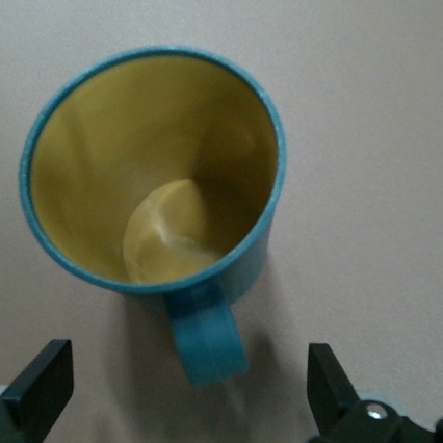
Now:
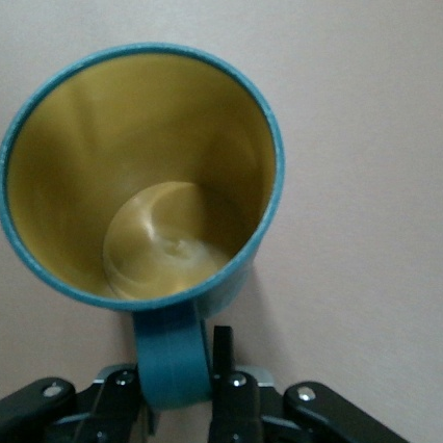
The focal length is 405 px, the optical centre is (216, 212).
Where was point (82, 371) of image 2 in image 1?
[107, 390]
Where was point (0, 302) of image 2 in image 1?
[15, 315]
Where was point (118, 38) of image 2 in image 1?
[136, 41]
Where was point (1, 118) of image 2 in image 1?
[15, 122]
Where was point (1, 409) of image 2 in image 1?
on the gripper
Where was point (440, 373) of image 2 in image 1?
out of view
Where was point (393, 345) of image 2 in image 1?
out of view
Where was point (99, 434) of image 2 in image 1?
on the gripper
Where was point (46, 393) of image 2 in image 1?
on the gripper
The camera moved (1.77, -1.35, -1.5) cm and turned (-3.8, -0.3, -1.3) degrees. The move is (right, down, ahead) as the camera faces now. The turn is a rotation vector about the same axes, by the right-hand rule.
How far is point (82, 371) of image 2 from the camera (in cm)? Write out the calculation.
Match in image 1: (107, 390)
Lens distortion: small
Corrected for the turn = (107, 390) rotated by (3.8, 0.3, 1.3) degrees = (108, 356)
Shift in x = 108 - 82 = 26 px
Pixels from centre = 108 - 216 = -108 px
Depth = (focal length * move right - pixels from centre * move ahead) / shift = (405 * 1.77 - (-108) * (-1.5)) / 26 = (716.85 - 162) / 26 = 554.85 / 26 = 21.3 cm
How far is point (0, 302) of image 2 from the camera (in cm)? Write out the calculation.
Match in image 1: (15, 315)
Lens distortion: small
Corrected for the turn = (15, 315) rotated by (3.8, 0.3, 1.3) degrees = (18, 282)
Shift in y = 282 - 302 = -20 px
Pixels from centre = 282 - 212 = 70 px
Depth = (focal length * move down - pixels from centre * move ahead) / shift = (405 * (-1.35) - 70 * (-1.5)) / (-20) = (-546.75 - (-105)) / (-20) = -441.75 / (-20) = 22.1 cm
